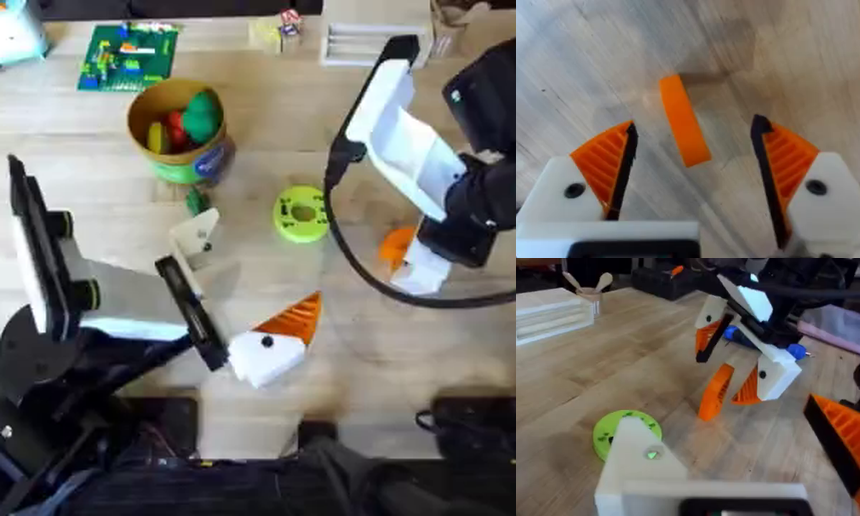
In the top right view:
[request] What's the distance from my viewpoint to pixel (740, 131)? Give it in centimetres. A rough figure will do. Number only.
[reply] 30
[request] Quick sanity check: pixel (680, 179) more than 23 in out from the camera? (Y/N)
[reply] N
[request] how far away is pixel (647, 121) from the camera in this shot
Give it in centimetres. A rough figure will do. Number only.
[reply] 27
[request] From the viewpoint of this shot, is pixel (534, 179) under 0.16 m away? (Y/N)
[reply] N
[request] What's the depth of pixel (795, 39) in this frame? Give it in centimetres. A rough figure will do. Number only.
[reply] 26
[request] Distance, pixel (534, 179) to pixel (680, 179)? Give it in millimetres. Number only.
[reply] 156
